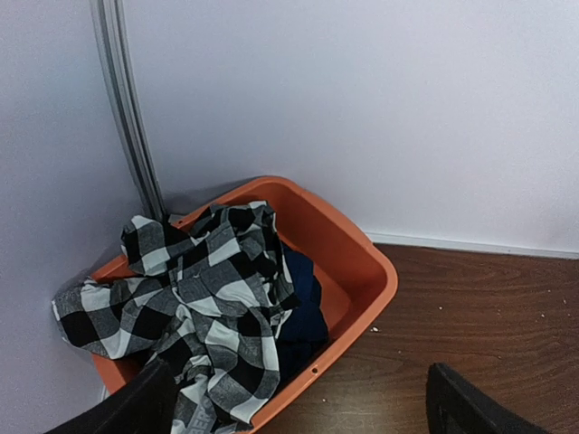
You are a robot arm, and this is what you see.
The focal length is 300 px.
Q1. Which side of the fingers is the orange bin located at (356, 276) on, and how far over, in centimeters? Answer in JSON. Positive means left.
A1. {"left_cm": -8.7}

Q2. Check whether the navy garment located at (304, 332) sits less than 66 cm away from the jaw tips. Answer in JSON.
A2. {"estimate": true}

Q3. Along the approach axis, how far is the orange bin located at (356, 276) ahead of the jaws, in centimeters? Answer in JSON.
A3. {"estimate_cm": 32.2}

